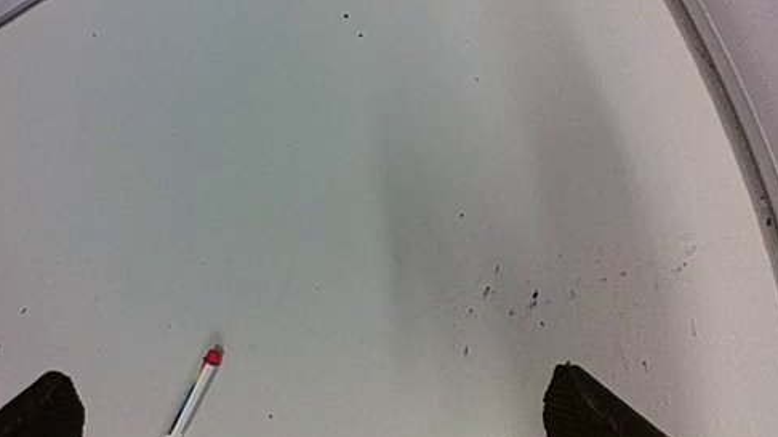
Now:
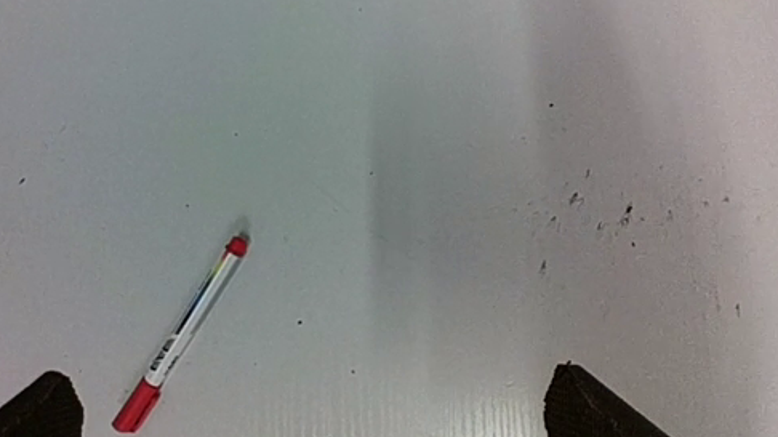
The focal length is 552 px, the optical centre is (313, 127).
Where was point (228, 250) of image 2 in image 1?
[205, 361]
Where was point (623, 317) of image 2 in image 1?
[540, 385]
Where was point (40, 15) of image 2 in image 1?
[27, 160]
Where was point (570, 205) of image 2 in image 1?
[484, 298]
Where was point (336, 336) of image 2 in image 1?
[302, 425]
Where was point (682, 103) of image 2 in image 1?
[576, 197]
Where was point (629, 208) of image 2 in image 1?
[536, 294]
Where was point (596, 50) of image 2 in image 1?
[497, 162]
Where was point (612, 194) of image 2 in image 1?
[519, 284]
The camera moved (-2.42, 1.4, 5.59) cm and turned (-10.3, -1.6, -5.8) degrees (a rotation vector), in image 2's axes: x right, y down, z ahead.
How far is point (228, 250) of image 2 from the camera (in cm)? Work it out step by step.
Same point in image 1: (205, 361)
Lens distortion: too large to triangulate
Estimated depth ≈ 28.5 cm
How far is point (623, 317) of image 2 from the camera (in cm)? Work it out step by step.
Same point in image 1: (540, 385)
Lens distortion: too large to triangulate
Estimated depth ≈ 20.4 cm
